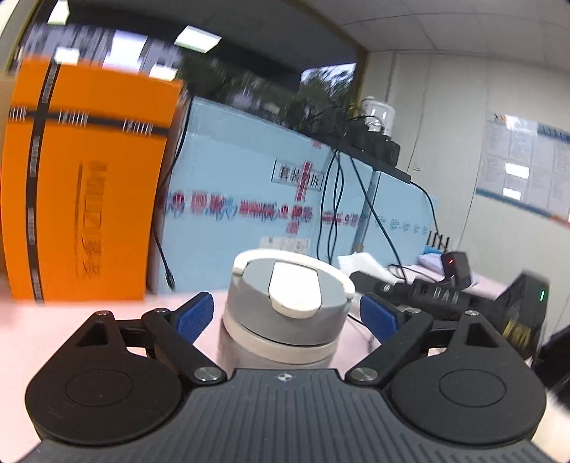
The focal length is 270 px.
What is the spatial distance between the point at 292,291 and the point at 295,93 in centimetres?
422.4

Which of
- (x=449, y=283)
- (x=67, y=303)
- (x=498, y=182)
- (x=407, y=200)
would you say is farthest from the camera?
(x=498, y=182)

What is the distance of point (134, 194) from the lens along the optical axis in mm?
284

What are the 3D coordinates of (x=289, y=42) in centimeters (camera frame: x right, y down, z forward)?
(4.9, -251.2, 287.2)

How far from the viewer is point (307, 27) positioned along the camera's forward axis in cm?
240.4

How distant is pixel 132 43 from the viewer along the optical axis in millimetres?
2375

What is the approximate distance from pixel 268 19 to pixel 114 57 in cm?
199.3

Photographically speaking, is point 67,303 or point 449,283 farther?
point 449,283

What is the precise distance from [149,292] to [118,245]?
109mm

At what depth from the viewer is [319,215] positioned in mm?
563

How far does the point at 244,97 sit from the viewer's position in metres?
3.487

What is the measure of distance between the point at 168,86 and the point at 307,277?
0.866 ft

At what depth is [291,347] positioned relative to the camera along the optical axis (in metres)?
0.142

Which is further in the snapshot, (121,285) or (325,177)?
(325,177)

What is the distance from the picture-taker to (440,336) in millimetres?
87

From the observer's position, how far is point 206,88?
3.221 m

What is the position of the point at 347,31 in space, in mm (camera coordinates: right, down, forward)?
(704, -2316, 2358)
